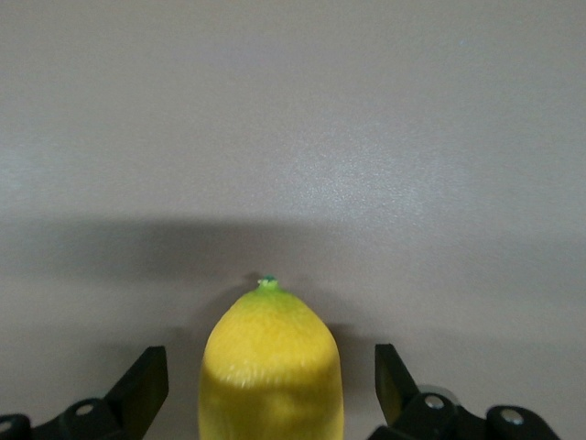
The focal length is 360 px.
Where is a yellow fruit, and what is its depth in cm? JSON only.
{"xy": [271, 379], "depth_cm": 12.4}
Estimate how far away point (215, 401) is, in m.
0.13
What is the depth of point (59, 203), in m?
0.17
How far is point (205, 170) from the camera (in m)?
0.17
